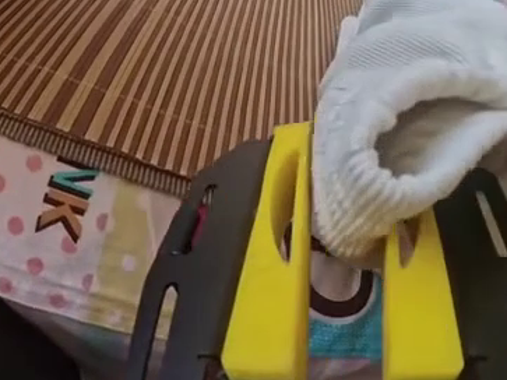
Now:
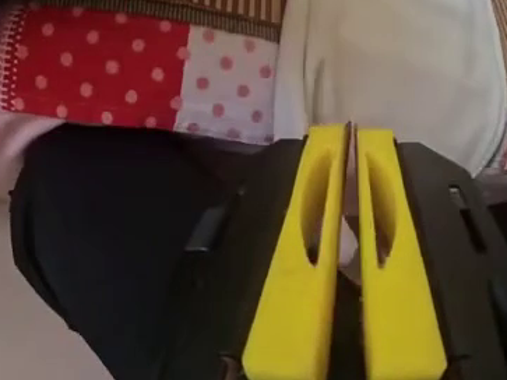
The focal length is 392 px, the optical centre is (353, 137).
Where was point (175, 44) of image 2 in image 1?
out of view
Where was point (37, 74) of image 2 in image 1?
out of view
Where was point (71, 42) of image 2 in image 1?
out of view
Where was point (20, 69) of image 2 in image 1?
out of view
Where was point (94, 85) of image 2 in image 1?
out of view
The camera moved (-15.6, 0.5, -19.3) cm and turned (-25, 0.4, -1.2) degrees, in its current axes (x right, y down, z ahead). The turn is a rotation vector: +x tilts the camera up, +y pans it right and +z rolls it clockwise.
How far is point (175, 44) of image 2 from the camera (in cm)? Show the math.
Match in image 1: out of view, so can't triangulate
Depth by eye ≈ 33.4 cm
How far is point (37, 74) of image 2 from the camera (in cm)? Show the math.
Match in image 1: out of view, so can't triangulate
Depth by eye ≈ 26.9 cm
